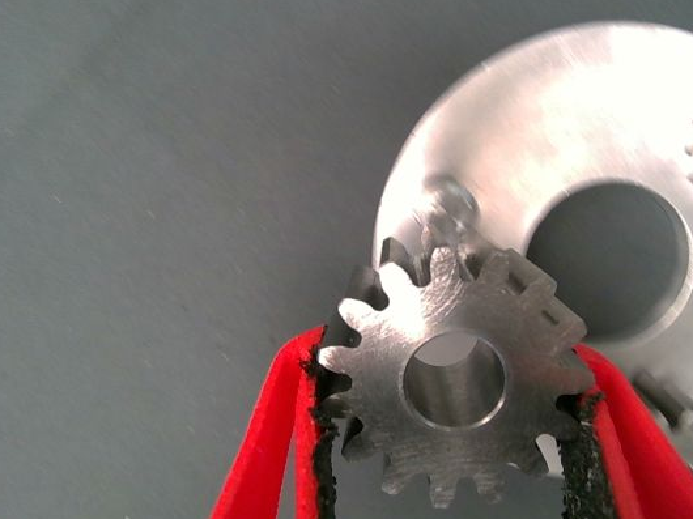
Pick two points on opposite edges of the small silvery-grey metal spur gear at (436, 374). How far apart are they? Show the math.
True size ≈ 3.9 cm
Edge pixels: (322, 363), (584, 389)
Size in pixels = sqrt((584 - 322)^2 + (389 - 363)^2) = 263 px
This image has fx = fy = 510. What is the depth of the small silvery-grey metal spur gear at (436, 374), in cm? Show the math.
Depth = focal length * true size / size in pixels = 510 * 3.9 / 263 = 7.6 cm
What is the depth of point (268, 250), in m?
0.149
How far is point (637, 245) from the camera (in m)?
0.151
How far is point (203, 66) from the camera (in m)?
0.140
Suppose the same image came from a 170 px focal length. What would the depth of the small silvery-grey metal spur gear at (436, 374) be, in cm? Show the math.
Depth = focal length * true size / size in pixels = 170 * 3.9 / 263 = 2.5 cm
